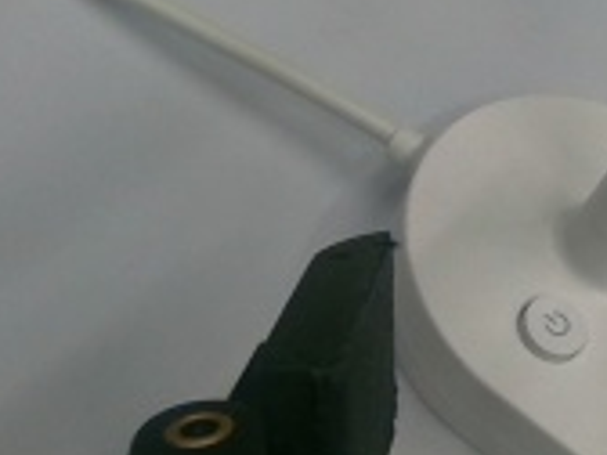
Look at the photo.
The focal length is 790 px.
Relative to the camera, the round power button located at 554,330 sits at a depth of 16.9 centimeters.
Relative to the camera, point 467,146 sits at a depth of 19.7 centimeters.
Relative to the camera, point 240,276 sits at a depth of 20.5 centimeters.
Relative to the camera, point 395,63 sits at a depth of 24.9 centimeters.
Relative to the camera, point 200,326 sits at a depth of 19.7 centimeters.
